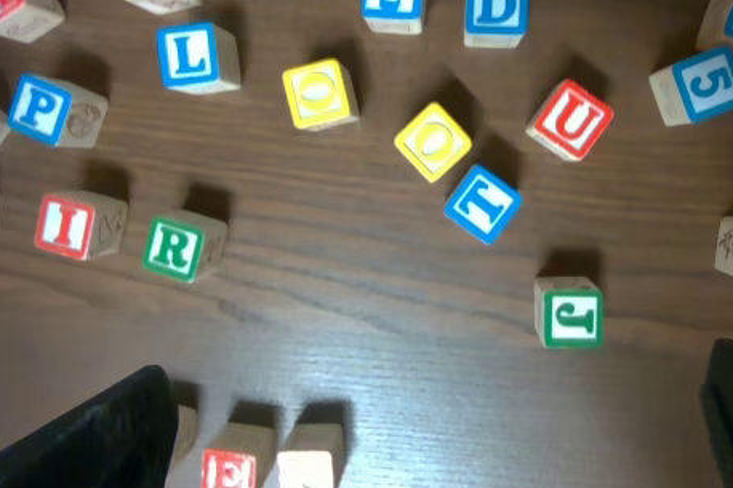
Input: Sliding the yellow cube at pixel 432,141 straight sideways in the image until it meets the green-faced cube at pixel 183,253, which direction would it travel: right or left?
Output: left
Input: If the yellow cube at pixel 432,141 is towed to the left on screen, is it being pulled toward the red-faced cube at pixel 567,125?
Output: no
Input: From the camera's perspective, if the gripper moves sideways to knock the green-faced cube at pixel 183,253 aside, is the gripper side farthest from the green-faced cube at pixel 183,253 its right or left?
Output: right
